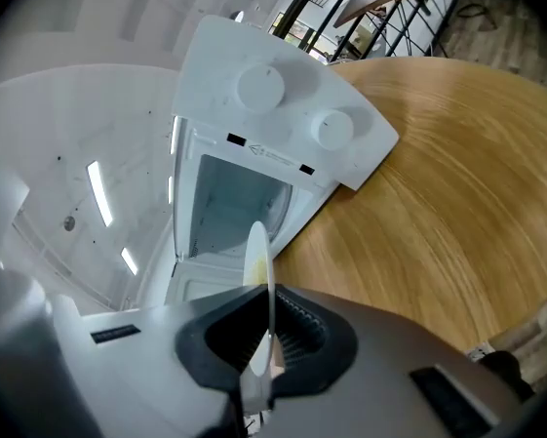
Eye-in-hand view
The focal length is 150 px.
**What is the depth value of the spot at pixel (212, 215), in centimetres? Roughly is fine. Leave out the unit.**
48

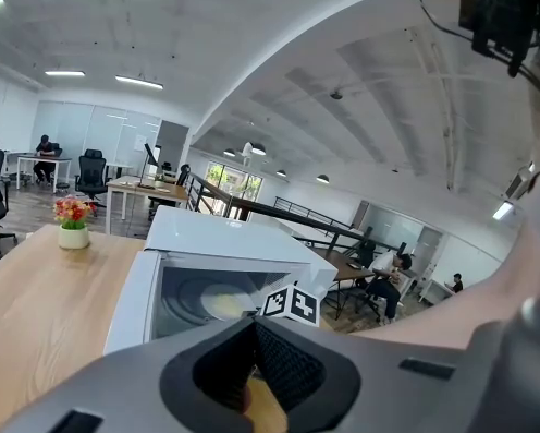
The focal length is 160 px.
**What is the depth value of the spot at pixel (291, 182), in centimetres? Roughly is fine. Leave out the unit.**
611

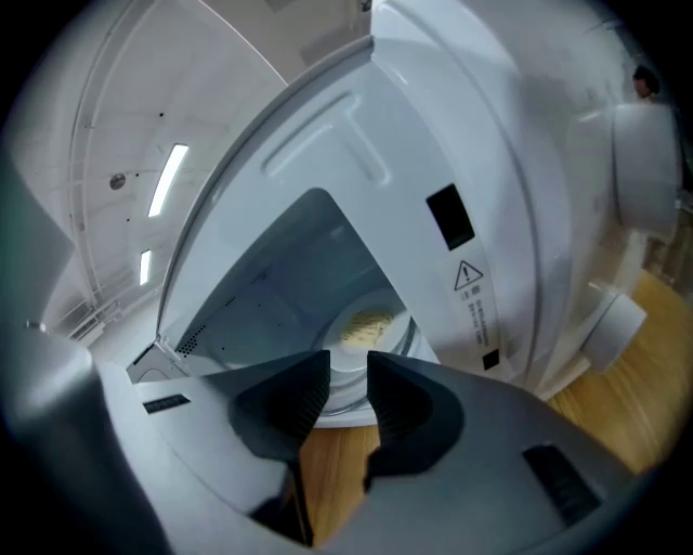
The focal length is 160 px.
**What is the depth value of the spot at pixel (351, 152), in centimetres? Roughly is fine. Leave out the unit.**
5

